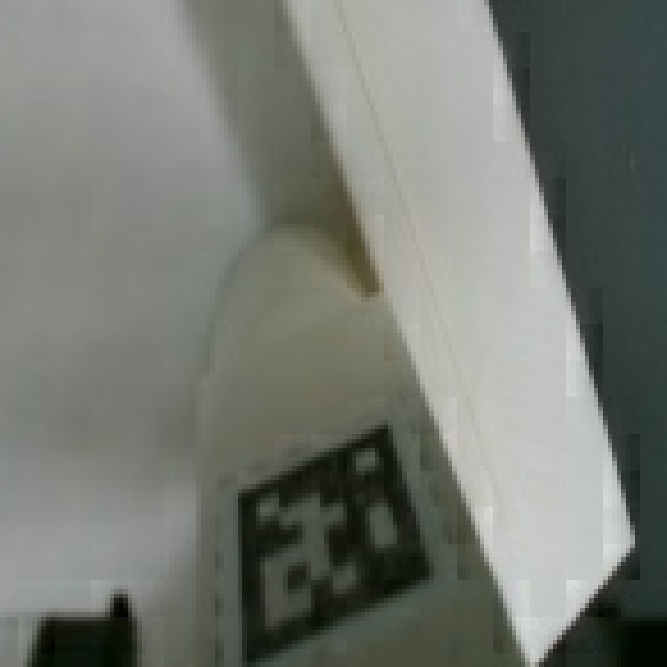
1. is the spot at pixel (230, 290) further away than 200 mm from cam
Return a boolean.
False
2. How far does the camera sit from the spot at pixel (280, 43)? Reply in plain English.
Its depth is about 133 mm.
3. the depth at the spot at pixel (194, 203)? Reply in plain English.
Approximately 136 mm.
